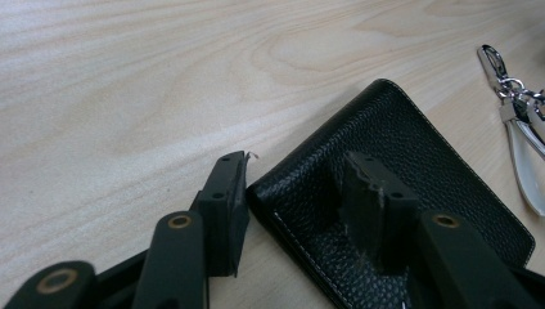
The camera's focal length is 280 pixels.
Which has the larger distance to the camera, the spot at pixel column 300, row 104 or the spot at pixel column 298, row 23? Answer in JSON.
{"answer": "spot at pixel column 298, row 23"}
Which has the larger depth value, the spot at pixel column 49, row 183 or the spot at pixel column 246, row 83? Answer in JSON.
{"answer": "spot at pixel column 246, row 83"}
Estimate the distance that separates the spot at pixel column 298, row 23 and the spot at pixel column 246, row 83. Report lengths in millimetres. Answer in JSON.
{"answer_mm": 59}
